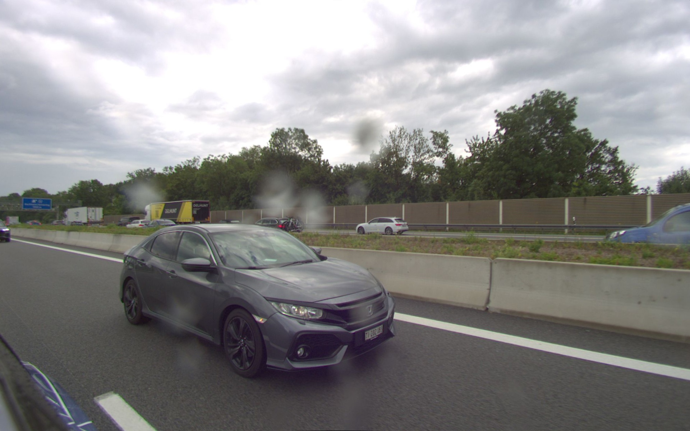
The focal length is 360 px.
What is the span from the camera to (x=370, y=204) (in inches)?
1694

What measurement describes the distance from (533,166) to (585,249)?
2849 cm

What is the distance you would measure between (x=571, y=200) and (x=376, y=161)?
24.0 meters

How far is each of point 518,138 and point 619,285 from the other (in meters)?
32.7

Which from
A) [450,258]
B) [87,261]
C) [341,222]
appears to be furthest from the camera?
[341,222]

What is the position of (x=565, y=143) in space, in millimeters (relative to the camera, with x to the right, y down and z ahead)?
(19940, -6082, 31627)

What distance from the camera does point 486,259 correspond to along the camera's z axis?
579 cm

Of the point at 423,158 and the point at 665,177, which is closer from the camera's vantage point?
the point at 665,177

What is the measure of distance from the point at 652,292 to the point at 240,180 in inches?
2546

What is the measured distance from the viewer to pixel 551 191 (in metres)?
32.6

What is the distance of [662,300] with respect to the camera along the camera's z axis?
436 centimetres

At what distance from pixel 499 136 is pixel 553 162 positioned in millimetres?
9530

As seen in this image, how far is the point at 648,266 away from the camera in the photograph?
511 cm

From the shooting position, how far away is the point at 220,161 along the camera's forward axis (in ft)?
218

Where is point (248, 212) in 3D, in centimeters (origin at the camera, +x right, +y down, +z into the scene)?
(-1449, -36, 5682)

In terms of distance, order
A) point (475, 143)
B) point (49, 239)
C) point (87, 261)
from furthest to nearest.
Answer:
point (475, 143), point (49, 239), point (87, 261)

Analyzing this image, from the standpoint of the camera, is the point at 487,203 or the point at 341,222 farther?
the point at 341,222

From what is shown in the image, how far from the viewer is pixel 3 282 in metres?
8.93

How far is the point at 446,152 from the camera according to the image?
40398 mm

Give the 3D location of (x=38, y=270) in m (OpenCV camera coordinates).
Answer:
(-9.21, 1.69, 10.97)

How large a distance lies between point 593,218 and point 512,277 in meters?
27.4

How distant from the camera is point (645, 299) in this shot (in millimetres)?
4434
